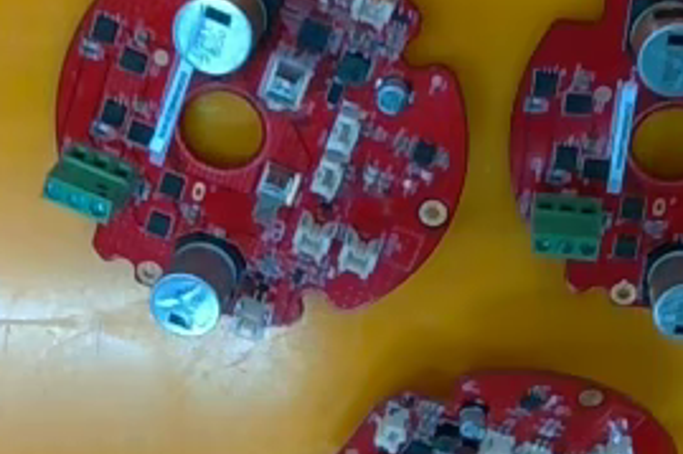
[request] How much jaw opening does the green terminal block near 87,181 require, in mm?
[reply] 17 millimetres
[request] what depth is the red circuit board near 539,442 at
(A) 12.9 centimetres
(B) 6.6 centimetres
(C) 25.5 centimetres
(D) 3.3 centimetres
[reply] (C) 25.5 centimetres
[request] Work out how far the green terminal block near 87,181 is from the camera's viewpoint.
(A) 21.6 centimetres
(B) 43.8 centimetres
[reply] (A) 21.6 centimetres
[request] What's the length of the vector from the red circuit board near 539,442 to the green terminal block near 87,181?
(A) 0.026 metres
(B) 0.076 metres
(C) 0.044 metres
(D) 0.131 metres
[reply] (D) 0.131 metres
